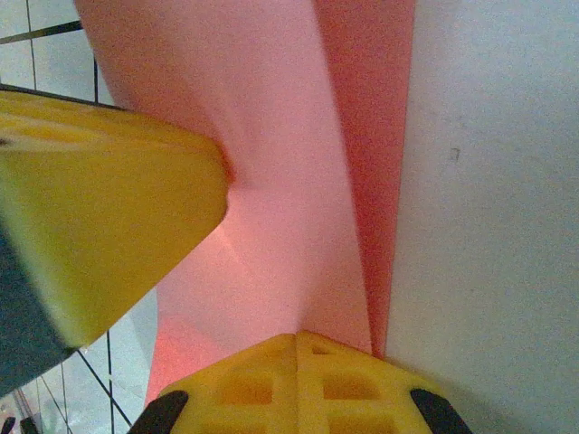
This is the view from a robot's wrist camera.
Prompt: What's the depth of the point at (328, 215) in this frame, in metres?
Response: Close to 0.066 m.

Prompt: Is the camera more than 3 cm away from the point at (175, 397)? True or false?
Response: true

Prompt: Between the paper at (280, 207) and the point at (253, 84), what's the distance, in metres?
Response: Around 0.025 m, point to point.

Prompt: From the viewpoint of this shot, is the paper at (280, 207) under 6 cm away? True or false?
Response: false

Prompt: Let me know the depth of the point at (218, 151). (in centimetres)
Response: The point at (218, 151) sits about 8.0 cm away.

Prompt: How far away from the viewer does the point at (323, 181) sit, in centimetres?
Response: Somewhere near 6.5 cm.

